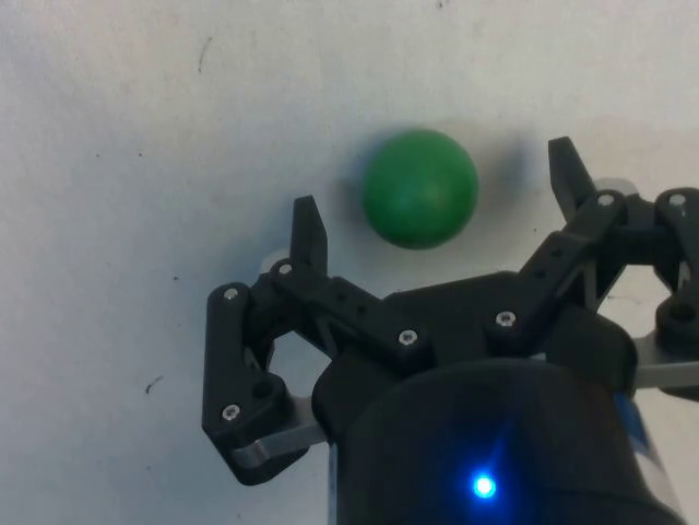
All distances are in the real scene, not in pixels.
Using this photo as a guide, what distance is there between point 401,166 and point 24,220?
150 millimetres

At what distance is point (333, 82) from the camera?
0.234 m

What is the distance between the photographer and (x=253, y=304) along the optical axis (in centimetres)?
18.3

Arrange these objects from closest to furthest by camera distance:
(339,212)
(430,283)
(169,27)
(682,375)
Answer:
1. (682,375)
2. (169,27)
3. (339,212)
4. (430,283)

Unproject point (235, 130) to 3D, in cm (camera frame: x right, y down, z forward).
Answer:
(-4.2, -5.2, 24.3)

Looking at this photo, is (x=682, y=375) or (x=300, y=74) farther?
(x=300, y=74)

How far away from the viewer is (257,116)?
0.240 metres

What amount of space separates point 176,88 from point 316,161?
5.6cm

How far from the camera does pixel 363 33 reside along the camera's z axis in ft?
0.734

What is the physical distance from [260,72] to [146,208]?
2.86 inches

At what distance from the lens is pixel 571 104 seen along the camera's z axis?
0.806 ft

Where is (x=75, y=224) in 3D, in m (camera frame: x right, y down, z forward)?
(-0.109, -0.020, 0.264)

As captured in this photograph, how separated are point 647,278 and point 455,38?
5.88 inches

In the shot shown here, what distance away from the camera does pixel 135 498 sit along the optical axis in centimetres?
38.6

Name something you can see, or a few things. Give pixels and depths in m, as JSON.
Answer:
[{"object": "green ball", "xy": [421, 187], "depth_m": 0.219}]

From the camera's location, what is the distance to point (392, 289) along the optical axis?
0.974ft

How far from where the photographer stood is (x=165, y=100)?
0.234 metres

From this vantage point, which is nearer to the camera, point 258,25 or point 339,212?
point 258,25
